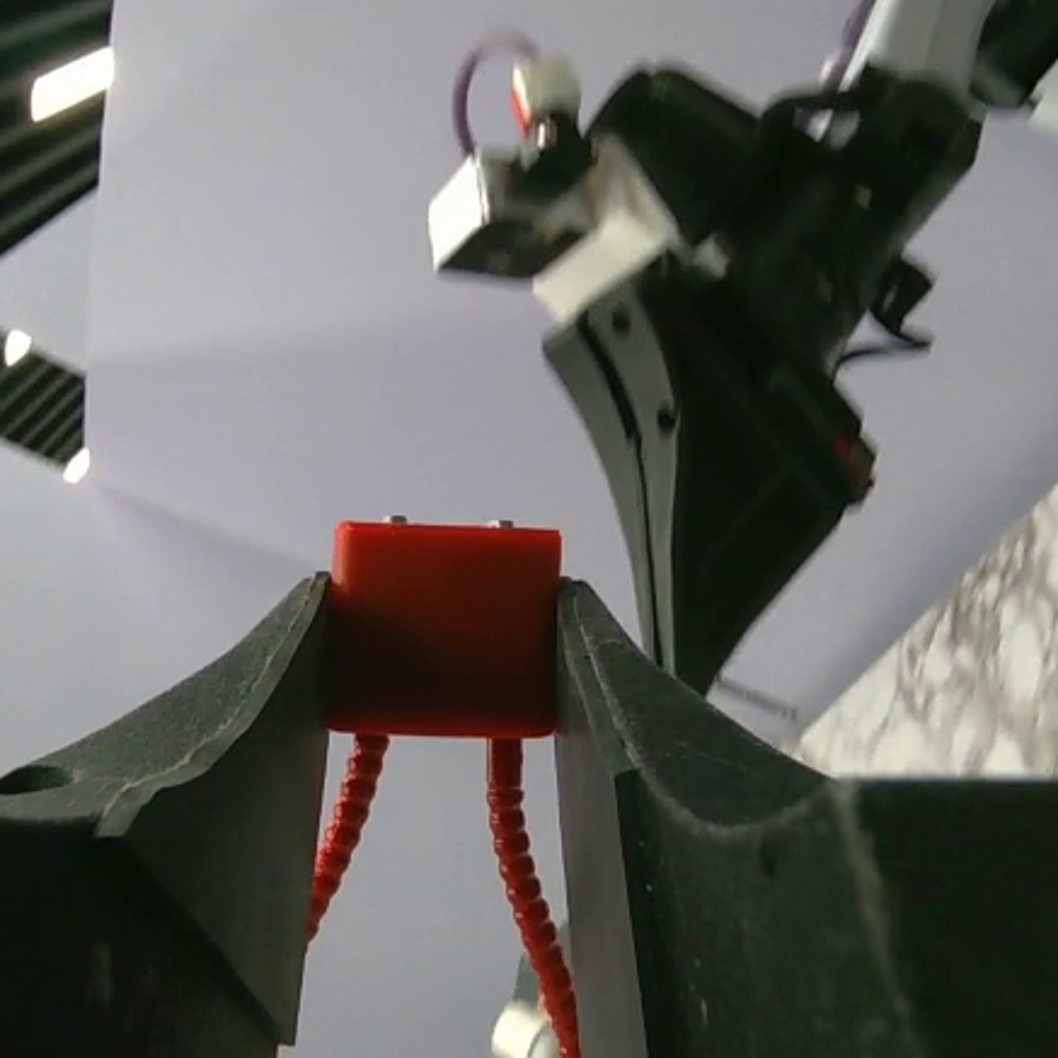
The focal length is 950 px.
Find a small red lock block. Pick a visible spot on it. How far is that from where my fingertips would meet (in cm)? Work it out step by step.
Where the fingertips would meet: pixel (447, 608), depth ~ 14.9 cm
Small red lock block: pixel (441, 608), depth ~ 13.5 cm
Forward = object depth - fingertip depth = 13.5 - 14.9 = -1.4 cm
Right of the fingertips ~ 0.0 cm
Down from the fingertips ~ -0.2 cm
Straight-line distance = sqrt(forward**2 + right**2 + down**2) = sqrt((-1.4)**2 + 0.0**2 + (-0.2)**2) = 1.4 cm
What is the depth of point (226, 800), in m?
0.081
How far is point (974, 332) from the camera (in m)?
0.847
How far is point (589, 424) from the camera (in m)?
0.312
